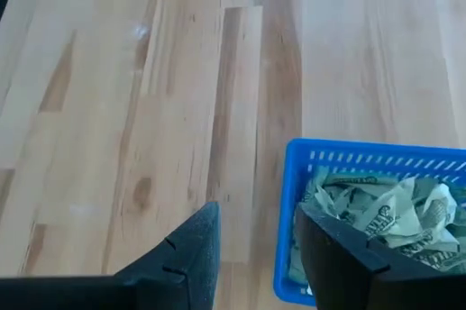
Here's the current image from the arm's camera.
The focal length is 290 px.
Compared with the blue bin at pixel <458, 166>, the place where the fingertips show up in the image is lower.
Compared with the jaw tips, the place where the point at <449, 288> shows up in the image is lower.
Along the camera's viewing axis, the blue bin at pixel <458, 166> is 0.212 m out.
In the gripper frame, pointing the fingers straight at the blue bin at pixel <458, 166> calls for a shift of 0.152 m to the right and 0.020 m down.
